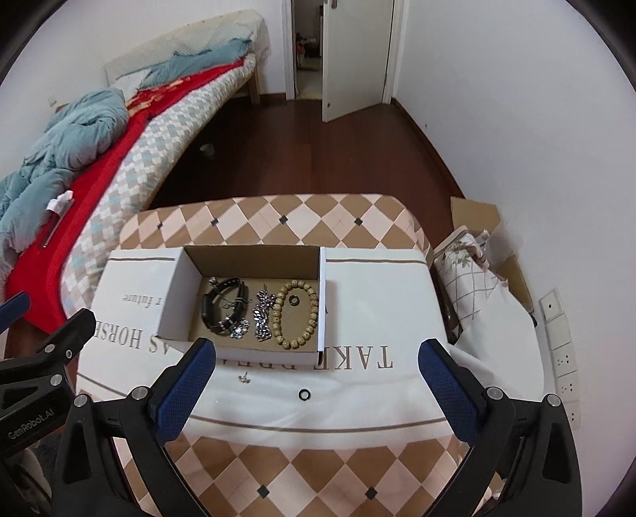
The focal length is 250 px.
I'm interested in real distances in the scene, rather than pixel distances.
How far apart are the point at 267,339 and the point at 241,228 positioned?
0.622 feet

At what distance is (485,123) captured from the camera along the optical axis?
0.72 meters

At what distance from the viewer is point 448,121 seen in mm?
1018

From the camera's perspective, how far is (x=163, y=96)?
86.5cm

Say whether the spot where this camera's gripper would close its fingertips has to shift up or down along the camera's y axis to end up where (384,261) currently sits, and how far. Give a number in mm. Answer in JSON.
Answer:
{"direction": "up", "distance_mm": 49}

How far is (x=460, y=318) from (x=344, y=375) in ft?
1.67

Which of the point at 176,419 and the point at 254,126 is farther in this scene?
the point at 254,126

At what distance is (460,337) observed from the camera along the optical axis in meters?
0.59

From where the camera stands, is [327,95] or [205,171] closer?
[205,171]

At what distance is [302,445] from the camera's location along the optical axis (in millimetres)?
222

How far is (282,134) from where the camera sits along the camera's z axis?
1.42 m

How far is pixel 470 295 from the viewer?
58.9cm

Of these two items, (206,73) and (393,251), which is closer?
(393,251)

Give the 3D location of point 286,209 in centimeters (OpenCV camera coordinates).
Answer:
(-5.0, -10.2, 40.5)

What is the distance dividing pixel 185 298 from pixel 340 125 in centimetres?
163.8

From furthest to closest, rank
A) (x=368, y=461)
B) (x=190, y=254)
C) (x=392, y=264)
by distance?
(x=392, y=264), (x=190, y=254), (x=368, y=461)

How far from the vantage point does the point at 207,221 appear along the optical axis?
394 millimetres

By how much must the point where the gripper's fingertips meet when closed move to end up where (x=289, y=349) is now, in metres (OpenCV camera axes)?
(-0.032, 0.058, 0.154)

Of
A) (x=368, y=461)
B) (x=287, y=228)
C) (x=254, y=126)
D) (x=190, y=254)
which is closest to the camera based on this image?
(x=368, y=461)

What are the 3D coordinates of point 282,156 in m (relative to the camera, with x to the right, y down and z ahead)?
(-0.189, -0.640, 1.269)

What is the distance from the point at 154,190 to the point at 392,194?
3.300 ft

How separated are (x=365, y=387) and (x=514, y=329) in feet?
1.90

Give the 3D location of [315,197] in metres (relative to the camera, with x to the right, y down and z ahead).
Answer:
(-0.001, -0.129, 0.421)

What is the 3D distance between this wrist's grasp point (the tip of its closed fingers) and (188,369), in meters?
0.07

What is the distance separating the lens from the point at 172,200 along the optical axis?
3.598 ft

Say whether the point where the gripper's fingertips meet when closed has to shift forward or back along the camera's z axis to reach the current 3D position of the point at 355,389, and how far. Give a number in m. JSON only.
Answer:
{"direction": "forward", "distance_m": 0.128}

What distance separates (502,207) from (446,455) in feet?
2.96
